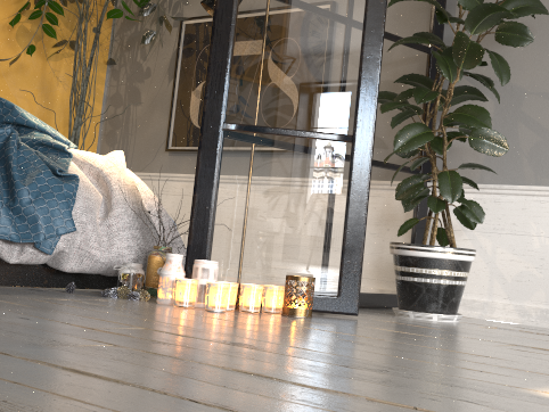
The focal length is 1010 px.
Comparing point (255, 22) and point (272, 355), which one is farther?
point (255, 22)

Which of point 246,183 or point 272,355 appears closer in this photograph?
point 272,355

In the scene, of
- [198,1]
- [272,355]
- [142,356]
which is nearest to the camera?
[142,356]

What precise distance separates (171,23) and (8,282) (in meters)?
2.83

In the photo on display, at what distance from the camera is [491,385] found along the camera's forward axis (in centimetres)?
207

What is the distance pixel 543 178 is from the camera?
4280 mm

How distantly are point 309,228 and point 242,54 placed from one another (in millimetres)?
696

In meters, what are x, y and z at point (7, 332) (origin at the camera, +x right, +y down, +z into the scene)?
(-0.58, 0.28, 2.33)

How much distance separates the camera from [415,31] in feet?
15.1

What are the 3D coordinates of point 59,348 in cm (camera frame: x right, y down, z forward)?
(-42, 28, 209)

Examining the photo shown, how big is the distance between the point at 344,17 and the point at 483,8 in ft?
1.72

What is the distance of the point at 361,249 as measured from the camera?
372cm

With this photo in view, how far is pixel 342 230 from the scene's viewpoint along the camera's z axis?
3736 mm

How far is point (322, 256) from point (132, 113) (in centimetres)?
298

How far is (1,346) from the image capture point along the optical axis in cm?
205

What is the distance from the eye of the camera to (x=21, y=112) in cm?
425

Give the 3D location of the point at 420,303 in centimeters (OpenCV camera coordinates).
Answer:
(58, 39, 399)

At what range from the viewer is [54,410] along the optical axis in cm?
142

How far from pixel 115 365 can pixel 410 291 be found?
227 cm

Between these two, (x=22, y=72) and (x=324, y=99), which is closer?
(x=324, y=99)

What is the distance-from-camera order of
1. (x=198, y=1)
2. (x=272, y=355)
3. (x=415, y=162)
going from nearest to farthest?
(x=272, y=355), (x=415, y=162), (x=198, y=1)

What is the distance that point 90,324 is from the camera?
2.67 metres

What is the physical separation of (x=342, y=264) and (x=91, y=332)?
4.65ft
